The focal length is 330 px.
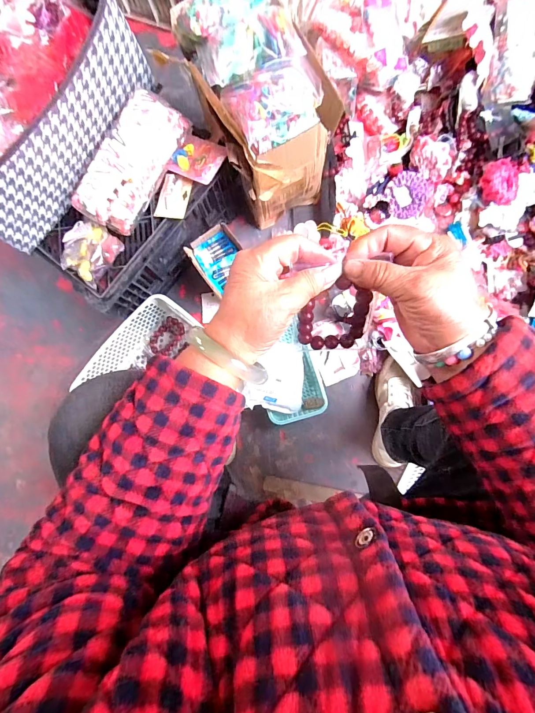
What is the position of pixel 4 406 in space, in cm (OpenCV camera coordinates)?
(-63.4, 12.2, 80.1)

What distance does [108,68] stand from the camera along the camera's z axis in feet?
1.67

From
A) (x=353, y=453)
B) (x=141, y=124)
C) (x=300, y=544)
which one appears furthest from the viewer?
(x=353, y=453)

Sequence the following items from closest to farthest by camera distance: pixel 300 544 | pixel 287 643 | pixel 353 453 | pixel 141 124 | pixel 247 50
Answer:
pixel 287 643 < pixel 300 544 < pixel 247 50 < pixel 141 124 < pixel 353 453

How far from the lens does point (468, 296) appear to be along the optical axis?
2.529ft

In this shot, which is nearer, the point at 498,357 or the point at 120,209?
the point at 498,357

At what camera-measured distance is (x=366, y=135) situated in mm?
791

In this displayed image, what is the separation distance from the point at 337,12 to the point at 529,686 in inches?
42.74

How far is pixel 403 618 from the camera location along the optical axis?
15.8 centimetres

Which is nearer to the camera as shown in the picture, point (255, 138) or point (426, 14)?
point (255, 138)

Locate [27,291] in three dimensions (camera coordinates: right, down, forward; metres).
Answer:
(-0.586, -0.157, 0.809)

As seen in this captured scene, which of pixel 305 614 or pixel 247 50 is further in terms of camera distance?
pixel 247 50

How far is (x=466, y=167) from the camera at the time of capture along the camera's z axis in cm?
74.4

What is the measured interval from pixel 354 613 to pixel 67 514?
201mm

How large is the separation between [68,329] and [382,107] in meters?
0.93

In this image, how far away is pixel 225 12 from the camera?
49.7 centimetres

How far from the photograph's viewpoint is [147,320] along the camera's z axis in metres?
0.75

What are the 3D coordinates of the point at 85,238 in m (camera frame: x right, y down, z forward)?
(-0.320, -0.207, 0.584)

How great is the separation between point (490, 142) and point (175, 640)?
967mm

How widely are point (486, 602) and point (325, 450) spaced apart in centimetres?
57.8

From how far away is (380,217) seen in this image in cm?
75.0

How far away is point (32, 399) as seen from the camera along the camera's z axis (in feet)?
2.66

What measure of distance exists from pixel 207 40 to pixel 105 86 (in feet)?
0.57
